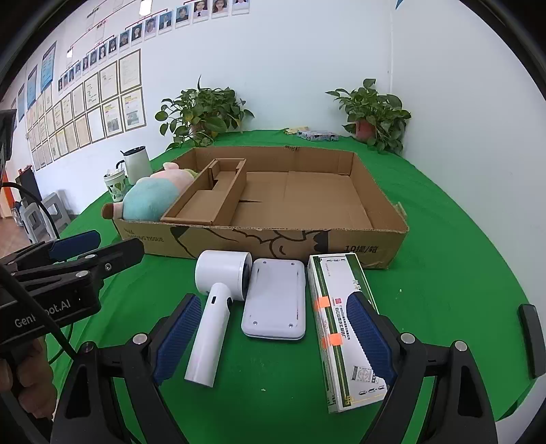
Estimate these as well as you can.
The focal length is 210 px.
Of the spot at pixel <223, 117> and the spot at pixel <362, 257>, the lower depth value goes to the spot at pixel <362, 257>.
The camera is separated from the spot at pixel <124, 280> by 256 mm.
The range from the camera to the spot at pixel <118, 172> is 477 mm.
